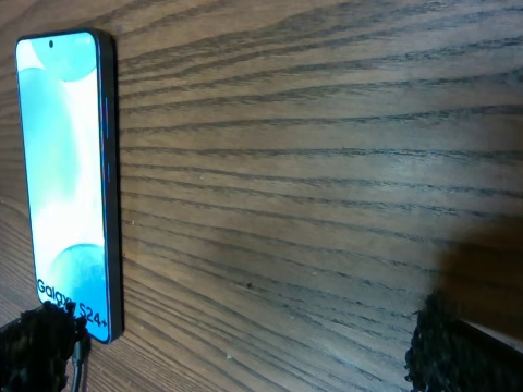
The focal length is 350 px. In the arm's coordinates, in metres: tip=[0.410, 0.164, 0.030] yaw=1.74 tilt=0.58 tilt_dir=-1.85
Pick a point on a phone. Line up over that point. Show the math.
Phone: at (67, 63)
Going straight down, the gripper lands at: (301, 274)
Error right in the image ≈ -0.116 m
Error up in the image ≈ 0.081 m
Image right, in the arm's axes = (cos(yaw), sin(yaw)) = (cos(1.74), sin(1.74)) = (-0.168, 0.986)
Image up, in the arm's axes = (-sin(yaw), cos(yaw)) = (-0.986, -0.168)
Move = error right × image right + error up × image up = -0.116 × (-0.168, 0.986) + 0.081 × (-0.986, -0.168) = (-0.060, -0.128) m
Target = tip + move = (0.410, 0.164) + (-0.060, -0.128) = (0.350, 0.036) m
Distance to move = √((-0.060)² + (-0.128)²) = 0.141 m
Already lined up (within 0.02 m)? 0.141 ≥ 0.02, so no
